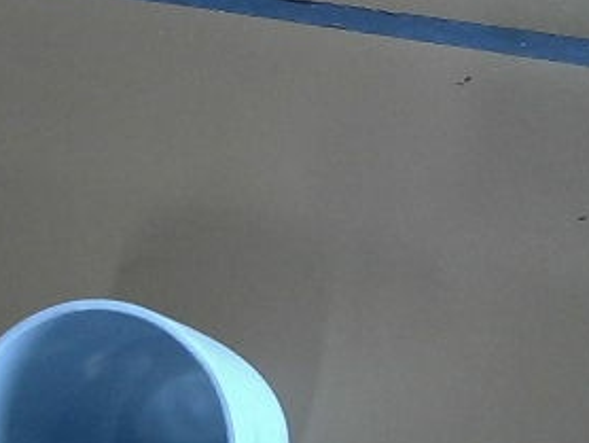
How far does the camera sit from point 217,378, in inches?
9.6
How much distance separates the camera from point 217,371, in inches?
9.7
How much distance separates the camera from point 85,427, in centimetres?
31.9
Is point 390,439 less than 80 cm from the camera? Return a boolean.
True
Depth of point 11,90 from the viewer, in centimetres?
39.1
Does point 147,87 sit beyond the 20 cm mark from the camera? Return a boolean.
True
